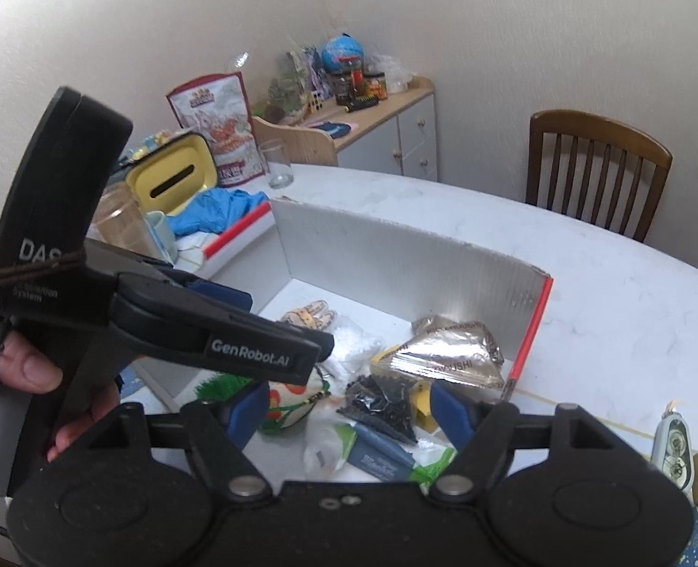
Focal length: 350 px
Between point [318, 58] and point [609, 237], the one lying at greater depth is point [318, 58].
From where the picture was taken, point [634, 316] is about two hundred ninety-five millimetres away.
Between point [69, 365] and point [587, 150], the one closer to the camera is point [69, 365].
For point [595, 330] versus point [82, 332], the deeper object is point [595, 330].
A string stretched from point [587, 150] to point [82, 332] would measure one thousand one hundred fifty millimetres.
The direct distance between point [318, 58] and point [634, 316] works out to one thousand eighty-four millimetres.
